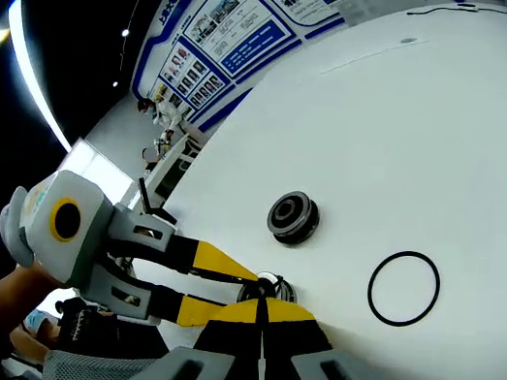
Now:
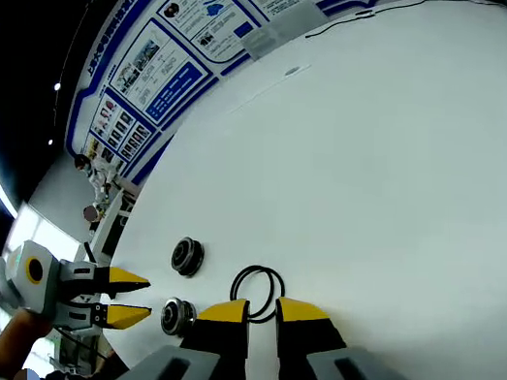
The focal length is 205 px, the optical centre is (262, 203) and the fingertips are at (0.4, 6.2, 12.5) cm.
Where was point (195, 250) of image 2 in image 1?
[311, 213]
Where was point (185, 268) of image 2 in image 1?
[292, 234]
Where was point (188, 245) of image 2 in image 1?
[302, 204]
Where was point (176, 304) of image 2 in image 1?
[273, 283]
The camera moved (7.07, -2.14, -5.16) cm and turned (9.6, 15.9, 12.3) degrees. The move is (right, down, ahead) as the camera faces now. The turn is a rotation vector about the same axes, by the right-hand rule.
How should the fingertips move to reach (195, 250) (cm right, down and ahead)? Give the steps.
In image 1: (311, 213)
Lens distortion: too large to triangulate
Depth by eye ≈ 21.0 cm
Right of the camera ≈ -7.3 cm
Down from the camera ≈ 5.2 cm
From the fingertips = (right, down, depth) - fingertips = (-7.3, 5.2, 21.0) - (0.4, 6.2, 12.5) = (-7.7, -1.0, 8.5) cm
Between the fingers? no
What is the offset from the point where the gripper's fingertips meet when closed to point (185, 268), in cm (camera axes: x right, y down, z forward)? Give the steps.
In image 1: (292, 234)
Lens distortion: too large to triangulate
Depth by eye ≈ 20.2 cm
Right of the camera ≈ -8.3 cm
Down from the camera ≈ 7.0 cm
From the fingertips = (right, down, depth) - fingertips = (-8.3, 7.0, 20.2) - (0.4, 6.2, 12.5) = (-8.7, 0.8, 7.7) cm
Between the fingers? no
